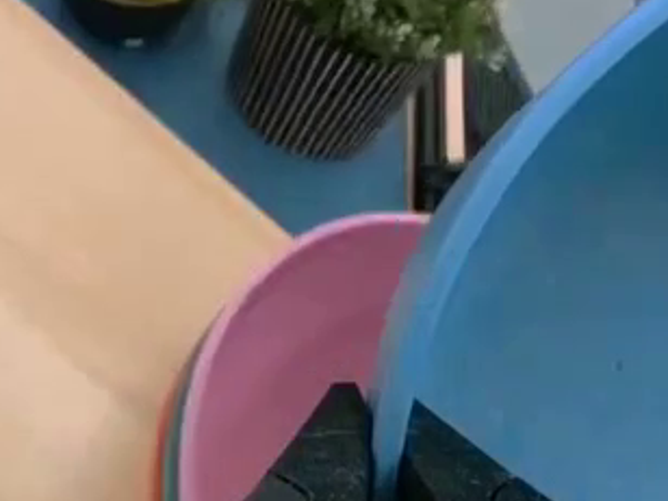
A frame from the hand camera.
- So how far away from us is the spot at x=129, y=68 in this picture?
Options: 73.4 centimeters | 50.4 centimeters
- 50.4 centimeters
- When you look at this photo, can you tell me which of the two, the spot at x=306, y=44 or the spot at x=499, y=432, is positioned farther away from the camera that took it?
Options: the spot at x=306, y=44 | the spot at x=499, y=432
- the spot at x=306, y=44
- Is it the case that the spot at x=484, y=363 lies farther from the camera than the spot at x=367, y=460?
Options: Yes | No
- Yes
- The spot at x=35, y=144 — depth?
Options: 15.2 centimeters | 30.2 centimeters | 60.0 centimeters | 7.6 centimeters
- 30.2 centimeters
